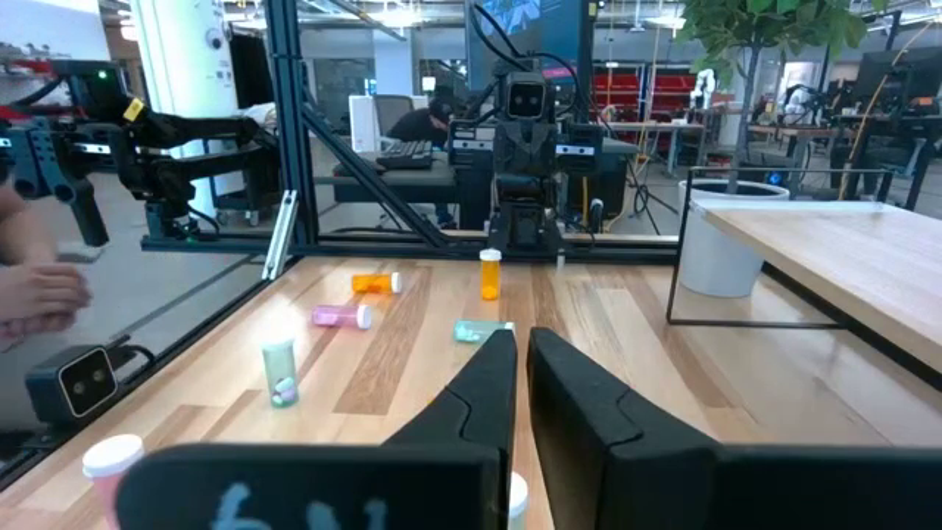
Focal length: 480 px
If the items were listed from top to bottom as they appear in the image, would the white cap at 112,455 come after the pink bottle at 331,315? -> yes
Starting above the white cap at 112,455, does the gripper need to move right in the image to reach the pink bottle at 331,315? -> yes
If the two were slid sideways, each keeping its distance from the camera, until they overlapped in the picture, which of the pink bottle at 331,315 or the white cap at 112,455 would be on top? -> the white cap
Seen from the camera, does reaching the white cap at 112,455 from its left put the hand between the pink bottle at 331,315 and the white cap at 112,455? -> no
Would an on-camera flash light the pink bottle at 331,315 more strongly than the white cap at 112,455? -> no
Suppose the image is a map with north at the bottom. Is the pink bottle at 331,315 north of the white cap at 112,455? -> no
